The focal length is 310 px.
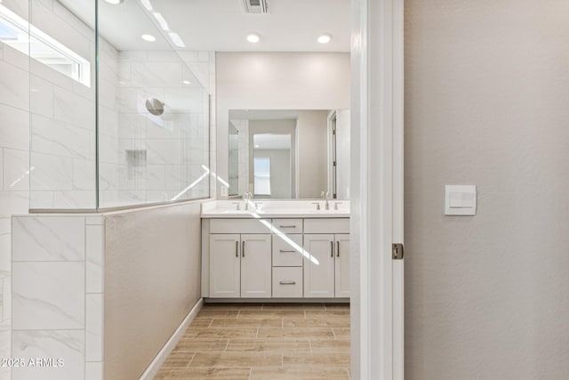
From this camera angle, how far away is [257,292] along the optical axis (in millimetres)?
2906

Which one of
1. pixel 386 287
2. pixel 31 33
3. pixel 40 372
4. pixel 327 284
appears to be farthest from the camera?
pixel 327 284

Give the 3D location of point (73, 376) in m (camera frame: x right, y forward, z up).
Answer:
(-0.86, 1.28, -0.76)

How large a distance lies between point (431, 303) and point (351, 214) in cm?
41

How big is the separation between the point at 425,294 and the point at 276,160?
2560 millimetres

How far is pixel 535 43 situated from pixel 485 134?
0.33 metres

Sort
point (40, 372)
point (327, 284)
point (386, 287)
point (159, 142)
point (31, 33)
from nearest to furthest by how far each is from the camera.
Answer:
point (386, 287), point (40, 372), point (31, 33), point (159, 142), point (327, 284)

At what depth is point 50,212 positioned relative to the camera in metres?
1.31

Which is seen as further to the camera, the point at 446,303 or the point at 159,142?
the point at 159,142

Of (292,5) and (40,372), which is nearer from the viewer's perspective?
(40,372)

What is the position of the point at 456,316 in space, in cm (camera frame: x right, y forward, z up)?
(56, 101, -41)

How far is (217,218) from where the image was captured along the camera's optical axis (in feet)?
9.62

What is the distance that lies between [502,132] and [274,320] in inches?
86.6

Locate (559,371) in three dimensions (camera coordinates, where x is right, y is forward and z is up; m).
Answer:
(0.89, 1.01, -0.59)

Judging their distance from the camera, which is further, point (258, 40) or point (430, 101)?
point (258, 40)

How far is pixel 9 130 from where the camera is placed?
1821 mm

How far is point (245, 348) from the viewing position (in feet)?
7.08

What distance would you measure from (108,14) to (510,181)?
6.32 ft

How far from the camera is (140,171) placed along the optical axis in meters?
1.92

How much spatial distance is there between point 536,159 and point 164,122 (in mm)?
2163

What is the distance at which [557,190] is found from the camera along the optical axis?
1.00m

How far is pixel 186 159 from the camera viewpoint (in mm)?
2697

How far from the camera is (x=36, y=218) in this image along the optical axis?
4.16 ft
